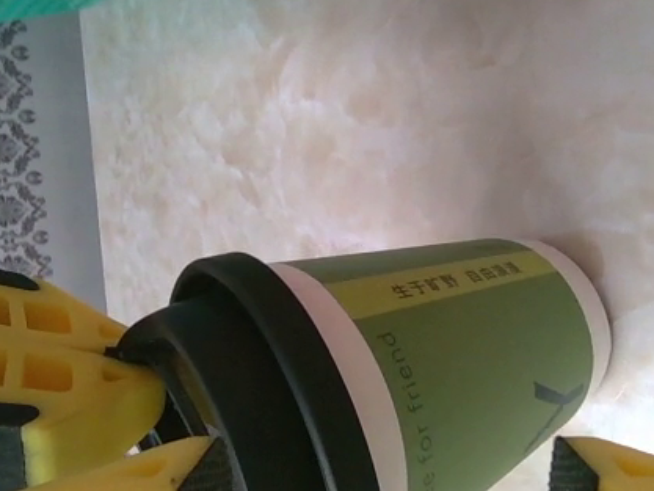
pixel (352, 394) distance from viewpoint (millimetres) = 118
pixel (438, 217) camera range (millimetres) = 241
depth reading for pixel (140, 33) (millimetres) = 468
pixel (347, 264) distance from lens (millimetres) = 150
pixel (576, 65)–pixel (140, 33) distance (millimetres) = 371
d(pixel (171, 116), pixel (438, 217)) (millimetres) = 263
